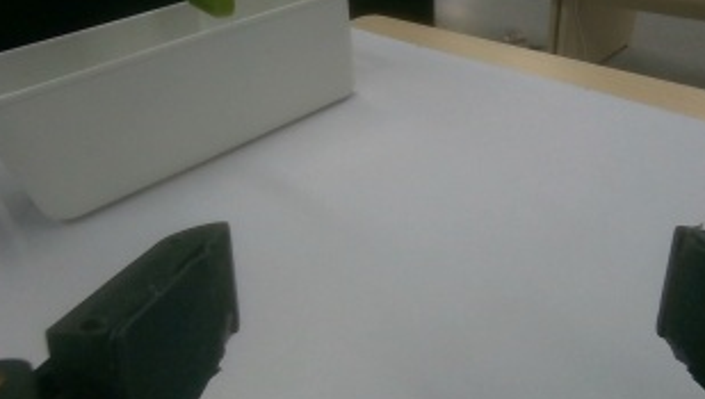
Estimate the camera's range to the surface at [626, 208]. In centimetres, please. 28.1 centimetres
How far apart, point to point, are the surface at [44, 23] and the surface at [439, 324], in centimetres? 88.5 centimetres
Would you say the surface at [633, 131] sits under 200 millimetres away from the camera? no
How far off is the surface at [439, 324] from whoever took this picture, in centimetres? 23.8 centimetres
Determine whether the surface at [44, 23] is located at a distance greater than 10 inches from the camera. yes
